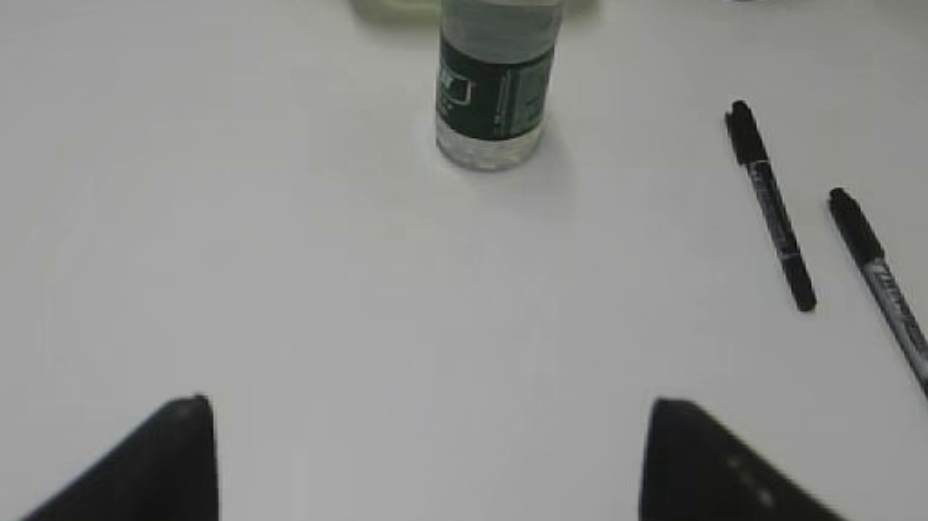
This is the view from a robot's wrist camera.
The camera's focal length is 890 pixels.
Are the gripper fingertips closer than 90 cm to the pen near (854, 226)? Yes
